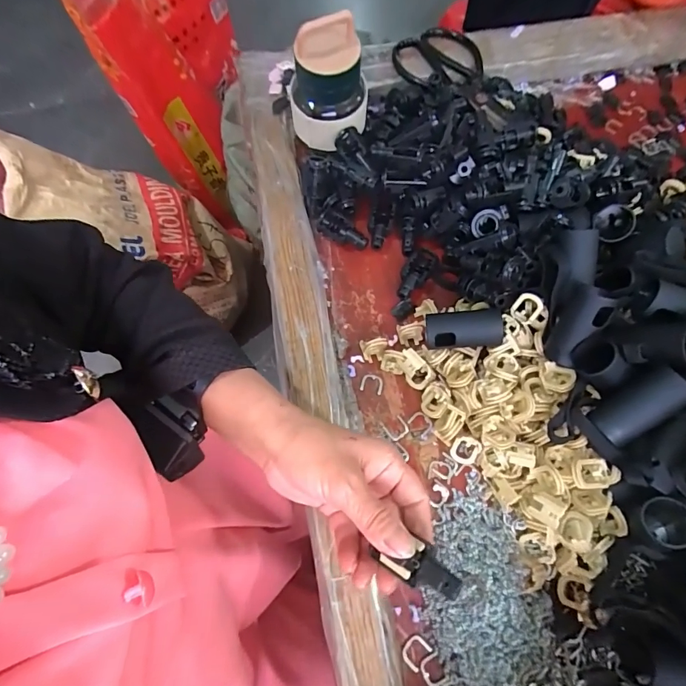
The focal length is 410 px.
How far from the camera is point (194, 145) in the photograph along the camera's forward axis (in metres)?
0.908

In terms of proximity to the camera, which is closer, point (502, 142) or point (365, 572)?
point (365, 572)

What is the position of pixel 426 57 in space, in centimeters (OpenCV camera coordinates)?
(9.9, -33.9, 49.1)

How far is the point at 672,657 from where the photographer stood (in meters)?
0.266

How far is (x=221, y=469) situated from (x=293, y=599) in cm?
18.3

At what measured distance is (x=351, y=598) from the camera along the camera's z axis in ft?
0.979

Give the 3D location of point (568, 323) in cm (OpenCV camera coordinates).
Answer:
(17.7, -1.6, 32.5)

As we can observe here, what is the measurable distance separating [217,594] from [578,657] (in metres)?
0.264

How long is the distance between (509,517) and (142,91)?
0.901m

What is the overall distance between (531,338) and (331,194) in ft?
0.768

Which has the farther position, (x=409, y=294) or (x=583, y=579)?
(x=409, y=294)

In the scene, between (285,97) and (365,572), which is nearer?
(365,572)

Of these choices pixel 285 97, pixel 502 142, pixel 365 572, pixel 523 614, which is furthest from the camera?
pixel 285 97

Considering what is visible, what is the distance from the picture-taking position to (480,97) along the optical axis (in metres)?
0.440

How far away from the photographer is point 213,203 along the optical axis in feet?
3.520

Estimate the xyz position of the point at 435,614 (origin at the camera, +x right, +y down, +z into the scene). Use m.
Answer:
(0.068, 0.199, 0.303)

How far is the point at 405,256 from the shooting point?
16.38 inches

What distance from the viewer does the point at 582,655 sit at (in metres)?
0.294

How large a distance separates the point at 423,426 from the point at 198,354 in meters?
0.201

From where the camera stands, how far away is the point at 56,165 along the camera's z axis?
0.663 metres

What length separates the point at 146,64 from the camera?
2.437 ft

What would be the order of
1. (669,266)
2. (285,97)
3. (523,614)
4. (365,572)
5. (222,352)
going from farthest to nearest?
1. (285,97)
2. (669,266)
3. (523,614)
4. (222,352)
5. (365,572)

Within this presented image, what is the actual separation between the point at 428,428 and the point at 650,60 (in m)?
0.528
